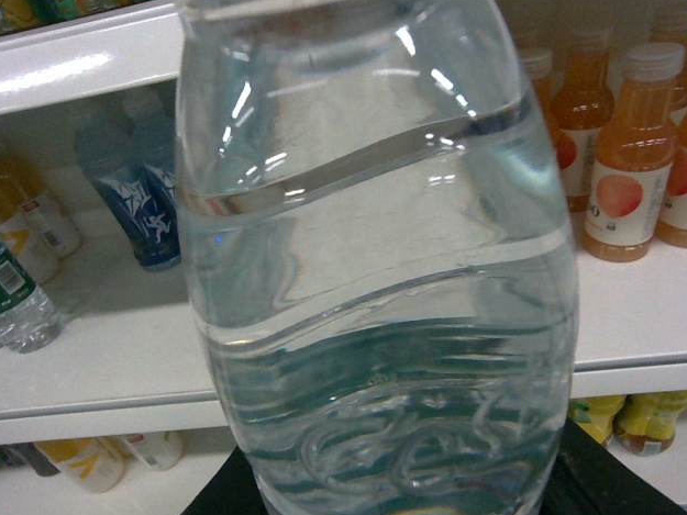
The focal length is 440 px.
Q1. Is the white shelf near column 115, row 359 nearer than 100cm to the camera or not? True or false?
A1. True

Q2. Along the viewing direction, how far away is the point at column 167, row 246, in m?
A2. ~0.582m

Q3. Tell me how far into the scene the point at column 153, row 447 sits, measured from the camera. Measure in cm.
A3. ~63.6cm

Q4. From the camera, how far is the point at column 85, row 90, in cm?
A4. ~23.1cm

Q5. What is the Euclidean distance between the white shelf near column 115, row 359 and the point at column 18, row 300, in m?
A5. ~0.127m

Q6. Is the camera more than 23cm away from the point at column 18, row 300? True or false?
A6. True

